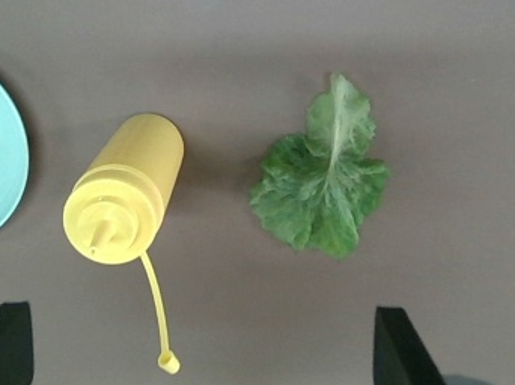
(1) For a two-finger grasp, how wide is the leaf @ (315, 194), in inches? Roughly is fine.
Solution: Roughly 4in.
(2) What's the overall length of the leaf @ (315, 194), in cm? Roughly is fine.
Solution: It measures roughly 15cm.
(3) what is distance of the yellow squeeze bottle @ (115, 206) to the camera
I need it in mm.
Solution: Around 372mm.
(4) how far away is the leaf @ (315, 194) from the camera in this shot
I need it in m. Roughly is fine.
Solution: Around 0.53m.
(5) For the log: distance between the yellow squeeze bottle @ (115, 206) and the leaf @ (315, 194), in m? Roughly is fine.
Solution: Best guess: 0.21m.
